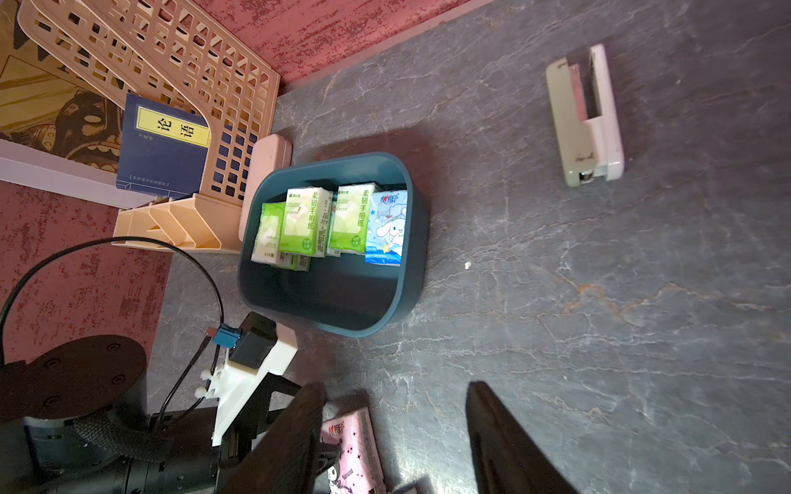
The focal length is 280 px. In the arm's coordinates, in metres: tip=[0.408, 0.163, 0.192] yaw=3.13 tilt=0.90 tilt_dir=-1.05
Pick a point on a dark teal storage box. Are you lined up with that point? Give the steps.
Dark teal storage box: pixel (352, 295)
Going straight down, the gripper lands at: (501, 356)
Offset right in the picture ~ -0.161 m
Offset up in the picture ~ 0.055 m
Picture right, in the arm's axes = (cos(yaw), sin(yaw)) = (cos(3.13), sin(3.13)) = (-1.000, 0.012)
Picture up, in the arm's axes = (-sin(yaw), cos(yaw)) = (-0.012, -1.000)
Move = offset right * picture right + offset up * picture up = -0.161 * (-1.000, 0.012) + 0.055 * (-0.012, -1.000) = (0.160, -0.057) m
Target = tip + move = (0.408, 0.163) + (0.160, -0.057) = (0.568, 0.106) m
Length of the move = sqrt(0.160**2 + (-0.057)**2) = 0.170 m
Lined up (within 0.02 m)? 0.170 >= 0.02, so no
